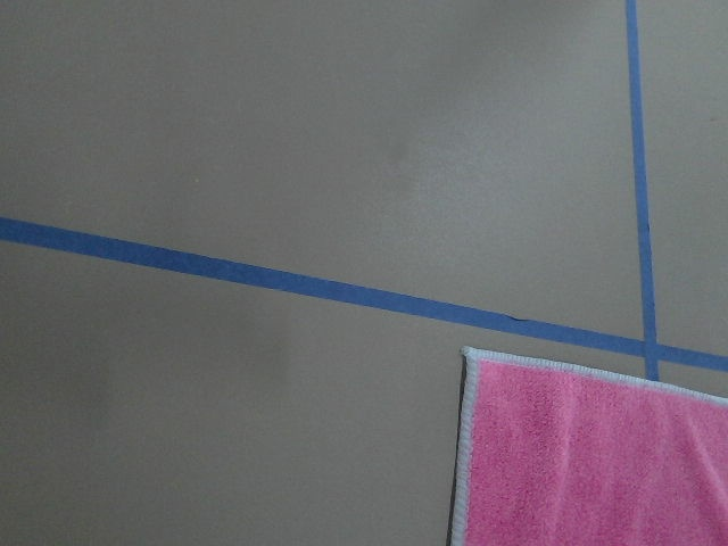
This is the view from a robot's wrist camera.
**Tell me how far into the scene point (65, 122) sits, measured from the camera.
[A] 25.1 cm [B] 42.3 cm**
A

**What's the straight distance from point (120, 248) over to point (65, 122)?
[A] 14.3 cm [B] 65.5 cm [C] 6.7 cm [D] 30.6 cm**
C

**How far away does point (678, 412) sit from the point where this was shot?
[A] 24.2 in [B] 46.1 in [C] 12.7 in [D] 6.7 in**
C

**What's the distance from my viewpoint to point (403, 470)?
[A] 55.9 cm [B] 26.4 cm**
B

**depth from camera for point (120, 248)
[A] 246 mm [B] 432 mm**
A

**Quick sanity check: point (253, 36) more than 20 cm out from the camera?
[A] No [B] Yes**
B

